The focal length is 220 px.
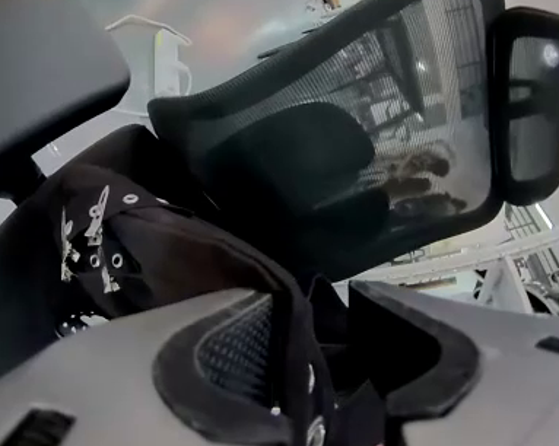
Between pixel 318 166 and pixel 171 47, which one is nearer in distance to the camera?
pixel 318 166

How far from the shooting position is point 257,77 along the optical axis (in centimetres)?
23.7

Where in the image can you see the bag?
[148, 239]

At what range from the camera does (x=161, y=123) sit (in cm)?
32.5

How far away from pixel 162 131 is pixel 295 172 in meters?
0.236

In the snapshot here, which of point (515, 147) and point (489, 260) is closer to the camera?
point (515, 147)

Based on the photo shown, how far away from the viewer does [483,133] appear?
275mm

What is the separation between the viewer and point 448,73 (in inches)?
8.45

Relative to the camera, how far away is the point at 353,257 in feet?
1.569

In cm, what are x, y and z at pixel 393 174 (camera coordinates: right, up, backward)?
(19.4, 7.9, -34.0)

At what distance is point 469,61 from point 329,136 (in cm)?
25.4

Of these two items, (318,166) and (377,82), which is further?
(318,166)

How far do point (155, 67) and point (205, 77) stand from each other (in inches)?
8.27

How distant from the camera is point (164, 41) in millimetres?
495

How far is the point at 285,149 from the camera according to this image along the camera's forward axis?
0.316m

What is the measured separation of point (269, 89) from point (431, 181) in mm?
335

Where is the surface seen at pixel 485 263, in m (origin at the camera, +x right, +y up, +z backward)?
(0.547, -0.142, -0.459)

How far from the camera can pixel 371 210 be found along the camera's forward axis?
390mm
